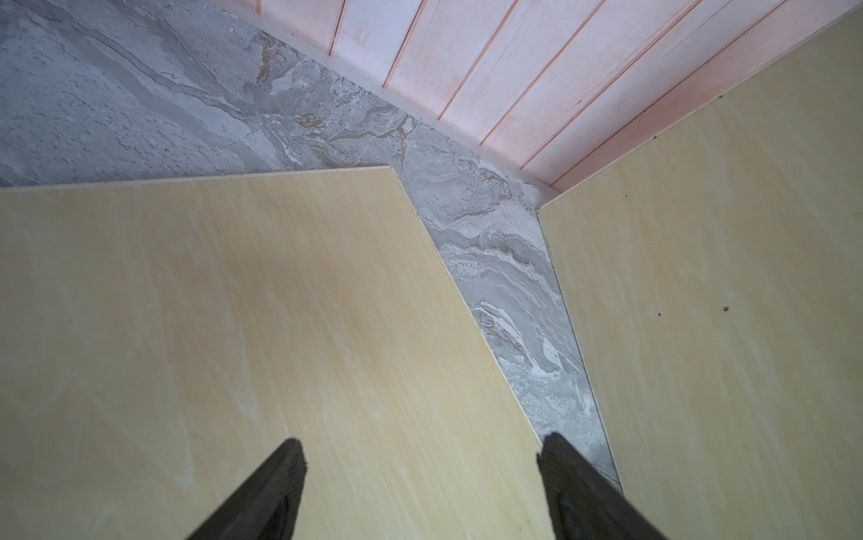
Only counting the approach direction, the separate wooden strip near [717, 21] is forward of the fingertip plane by 29.2 centimeters.
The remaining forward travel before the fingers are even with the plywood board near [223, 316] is 9.4 centimeters.
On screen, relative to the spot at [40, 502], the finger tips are higher.
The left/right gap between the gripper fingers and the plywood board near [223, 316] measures 12.4 centimeters to the left.
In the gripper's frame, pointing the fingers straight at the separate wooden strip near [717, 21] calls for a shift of 27.6 centimeters to the right and 16.0 centimeters up.
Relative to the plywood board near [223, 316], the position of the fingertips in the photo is lower.
